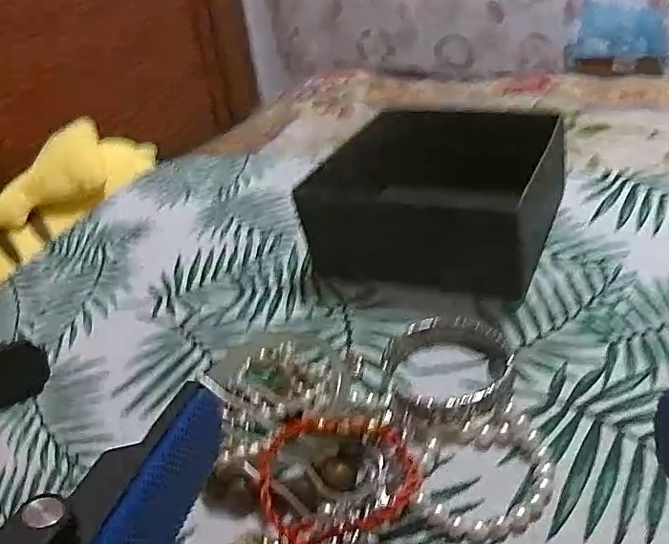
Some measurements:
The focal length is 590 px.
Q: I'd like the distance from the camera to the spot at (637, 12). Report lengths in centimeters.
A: Close to 170.8 centimeters.
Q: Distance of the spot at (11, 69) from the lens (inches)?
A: 36.4 inches from the camera.
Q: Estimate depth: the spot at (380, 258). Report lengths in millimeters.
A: That's 318 millimeters.
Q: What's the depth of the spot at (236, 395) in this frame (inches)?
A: It's about 10.4 inches away.
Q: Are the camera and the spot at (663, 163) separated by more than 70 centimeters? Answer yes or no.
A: Yes.
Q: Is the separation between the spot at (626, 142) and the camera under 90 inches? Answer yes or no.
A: Yes.
